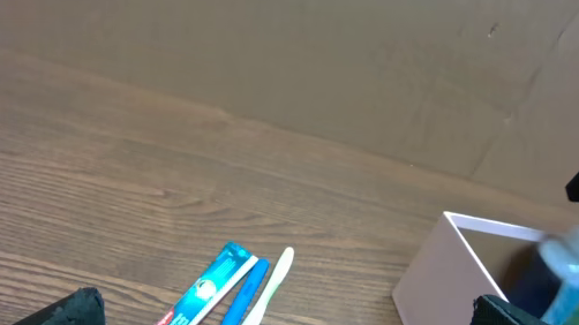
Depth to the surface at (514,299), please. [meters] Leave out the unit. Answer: 0.320
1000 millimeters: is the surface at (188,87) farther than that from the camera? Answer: Nope.
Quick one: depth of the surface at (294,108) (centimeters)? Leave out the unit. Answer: 60.0
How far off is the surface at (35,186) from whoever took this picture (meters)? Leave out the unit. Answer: 0.337
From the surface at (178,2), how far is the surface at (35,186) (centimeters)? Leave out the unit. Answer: 31.8
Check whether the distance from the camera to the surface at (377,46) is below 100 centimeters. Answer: Yep.
